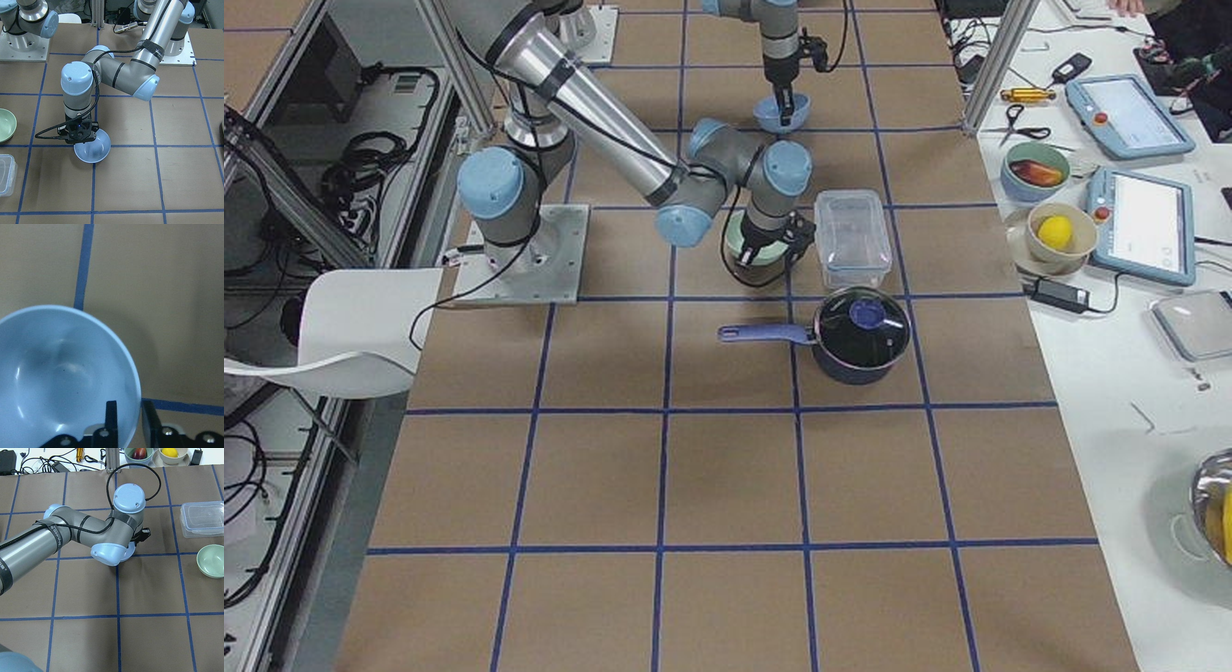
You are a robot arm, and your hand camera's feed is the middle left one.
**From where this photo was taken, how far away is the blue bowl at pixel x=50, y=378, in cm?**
It's roughly 20.2 centimeters from the lens.

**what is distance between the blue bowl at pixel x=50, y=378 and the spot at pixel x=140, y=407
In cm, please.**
Roughly 9.0 centimeters.

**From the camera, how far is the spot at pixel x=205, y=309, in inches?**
That's 8.7 inches.

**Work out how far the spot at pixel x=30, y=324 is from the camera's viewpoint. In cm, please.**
I'd estimate 16.6 centimeters.

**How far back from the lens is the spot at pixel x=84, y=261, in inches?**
Maybe 8.4 inches.

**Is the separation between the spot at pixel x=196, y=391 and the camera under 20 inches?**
Yep.

